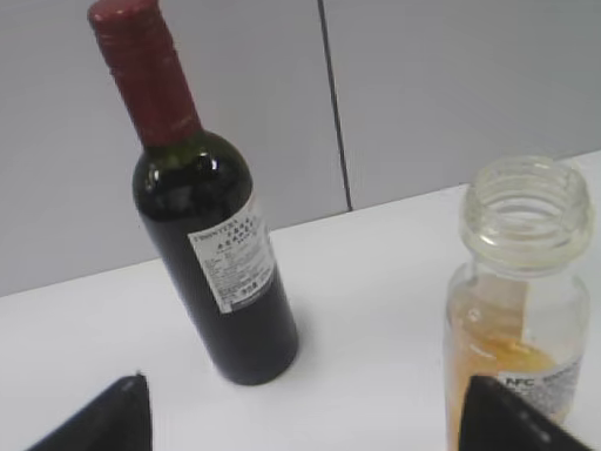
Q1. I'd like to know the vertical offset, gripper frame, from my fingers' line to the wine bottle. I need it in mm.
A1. Up by 8 mm

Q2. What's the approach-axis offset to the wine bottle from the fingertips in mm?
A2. ~159 mm

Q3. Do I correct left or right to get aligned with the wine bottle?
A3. Left

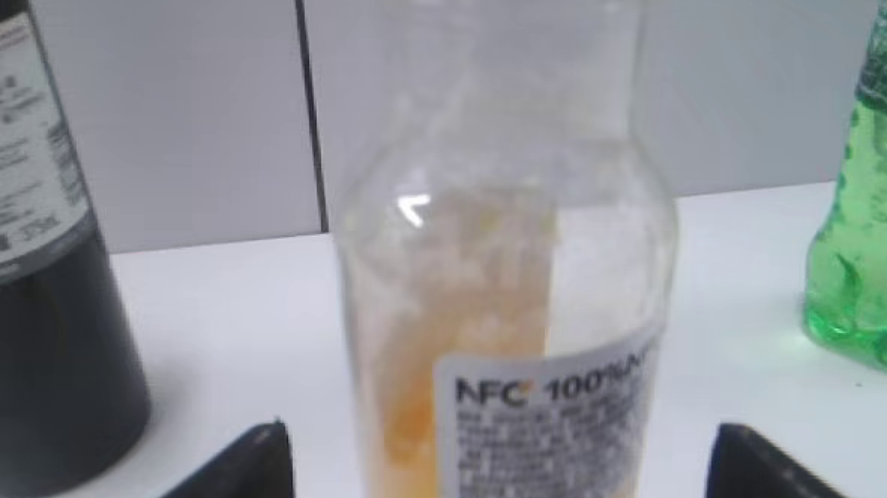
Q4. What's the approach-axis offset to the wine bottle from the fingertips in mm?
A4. ~88 mm

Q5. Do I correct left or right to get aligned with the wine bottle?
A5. Left

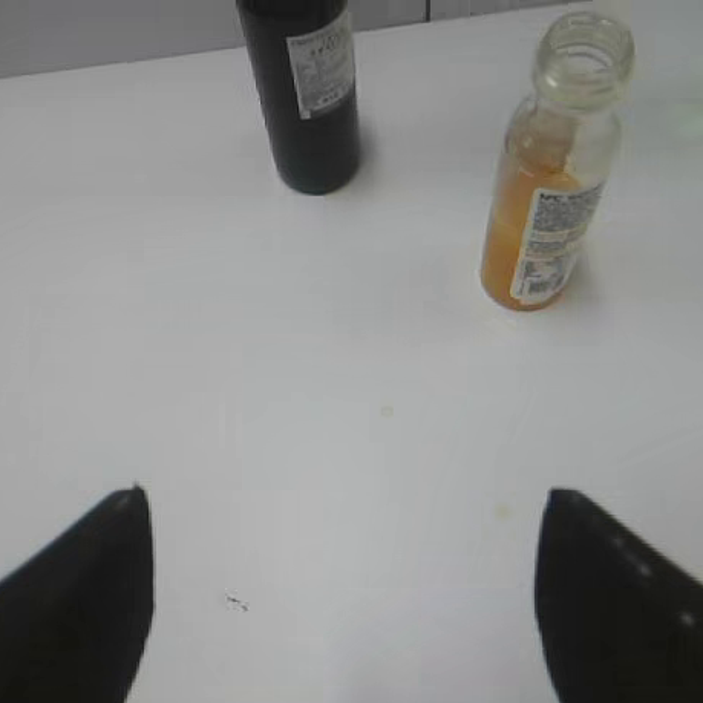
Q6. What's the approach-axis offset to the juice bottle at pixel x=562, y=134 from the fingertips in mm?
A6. ~225 mm

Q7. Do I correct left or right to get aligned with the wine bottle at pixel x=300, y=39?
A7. Left

